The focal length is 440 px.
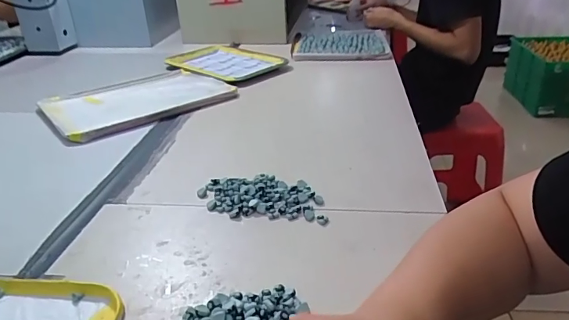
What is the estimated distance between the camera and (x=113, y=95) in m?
0.862

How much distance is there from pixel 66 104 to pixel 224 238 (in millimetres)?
506

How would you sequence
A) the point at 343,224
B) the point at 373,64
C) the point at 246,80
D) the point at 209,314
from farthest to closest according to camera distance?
the point at 373,64 > the point at 246,80 > the point at 343,224 > the point at 209,314

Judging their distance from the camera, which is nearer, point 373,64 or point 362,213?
point 362,213

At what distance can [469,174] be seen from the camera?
1686mm

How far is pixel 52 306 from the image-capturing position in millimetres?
390

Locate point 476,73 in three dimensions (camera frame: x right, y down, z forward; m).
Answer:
(0.625, -0.281, 1.397)

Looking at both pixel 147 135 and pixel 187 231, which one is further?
pixel 147 135

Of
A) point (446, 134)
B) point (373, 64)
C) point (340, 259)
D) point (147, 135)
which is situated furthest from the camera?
point (446, 134)

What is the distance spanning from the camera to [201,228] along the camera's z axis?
1.582ft

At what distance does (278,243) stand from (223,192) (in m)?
0.111

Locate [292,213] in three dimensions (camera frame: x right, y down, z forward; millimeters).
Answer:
(9, 60, 499)

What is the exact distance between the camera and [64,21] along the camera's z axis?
118.0 cm

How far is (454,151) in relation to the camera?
4.695ft

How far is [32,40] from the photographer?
118.1cm

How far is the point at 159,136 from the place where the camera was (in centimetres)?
70.7

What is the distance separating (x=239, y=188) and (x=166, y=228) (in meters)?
0.097

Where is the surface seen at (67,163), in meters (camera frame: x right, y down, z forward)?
(-0.365, 0.005, 0.758)

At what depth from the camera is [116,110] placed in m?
0.837

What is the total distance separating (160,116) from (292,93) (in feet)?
1.175

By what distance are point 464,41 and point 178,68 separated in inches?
29.05

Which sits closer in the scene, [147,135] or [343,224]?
[343,224]
